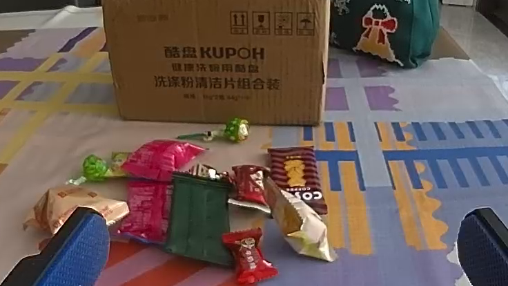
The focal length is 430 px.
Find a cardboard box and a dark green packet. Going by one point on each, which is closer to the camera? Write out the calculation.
Cardboard box: at (219, 50), depth ≈ 42.3 cm
Dark green packet: at (199, 218), depth ≈ 31.5 cm
Compare the depths: 31.5 < 42.3
Closer to the camera: dark green packet
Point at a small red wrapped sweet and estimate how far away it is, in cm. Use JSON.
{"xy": [249, 255], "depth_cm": 28.3}
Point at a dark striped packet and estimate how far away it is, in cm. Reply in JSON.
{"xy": [294, 171], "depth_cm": 38.0}
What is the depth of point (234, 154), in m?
0.419
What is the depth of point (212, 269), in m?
0.287
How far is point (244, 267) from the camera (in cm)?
28.0
